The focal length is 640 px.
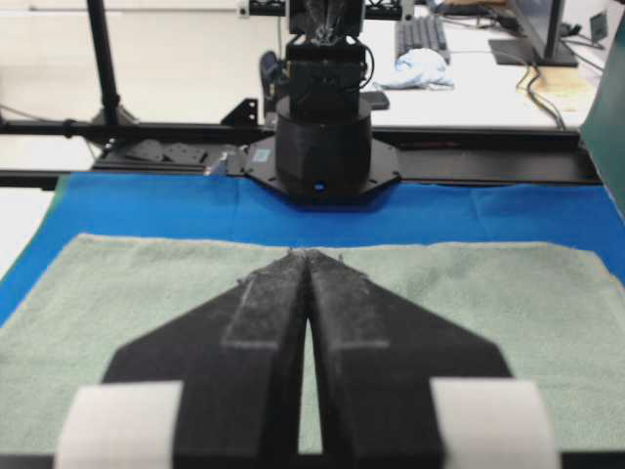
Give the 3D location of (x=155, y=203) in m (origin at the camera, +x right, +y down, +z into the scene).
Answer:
(-0.148, -0.039, 0.617)

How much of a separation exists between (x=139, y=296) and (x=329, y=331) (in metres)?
0.421

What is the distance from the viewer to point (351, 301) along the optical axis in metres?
0.112

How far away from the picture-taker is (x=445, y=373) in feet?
0.267

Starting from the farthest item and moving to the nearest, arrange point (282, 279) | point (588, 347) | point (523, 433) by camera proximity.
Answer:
point (588, 347)
point (282, 279)
point (523, 433)

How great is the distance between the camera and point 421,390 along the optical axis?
7.9 centimetres

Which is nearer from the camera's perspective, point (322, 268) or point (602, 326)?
point (322, 268)

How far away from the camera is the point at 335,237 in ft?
1.860

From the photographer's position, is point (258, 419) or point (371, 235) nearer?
point (258, 419)

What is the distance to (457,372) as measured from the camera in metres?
0.082

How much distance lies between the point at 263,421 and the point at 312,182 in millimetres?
552

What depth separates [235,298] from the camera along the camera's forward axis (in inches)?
4.50

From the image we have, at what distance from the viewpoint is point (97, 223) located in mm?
589

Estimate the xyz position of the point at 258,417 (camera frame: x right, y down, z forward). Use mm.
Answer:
(-6, 22, 79)

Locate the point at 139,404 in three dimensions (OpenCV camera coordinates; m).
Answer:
(-0.021, 0.020, 0.078)

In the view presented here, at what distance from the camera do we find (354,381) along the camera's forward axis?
8.3 centimetres

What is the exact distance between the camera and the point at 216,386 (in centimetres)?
8.0

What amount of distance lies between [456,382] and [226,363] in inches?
1.18

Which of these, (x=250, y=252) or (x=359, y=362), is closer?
(x=359, y=362)

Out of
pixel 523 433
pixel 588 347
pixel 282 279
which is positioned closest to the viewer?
pixel 523 433

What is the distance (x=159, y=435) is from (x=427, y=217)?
21.22 inches

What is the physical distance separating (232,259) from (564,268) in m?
0.278
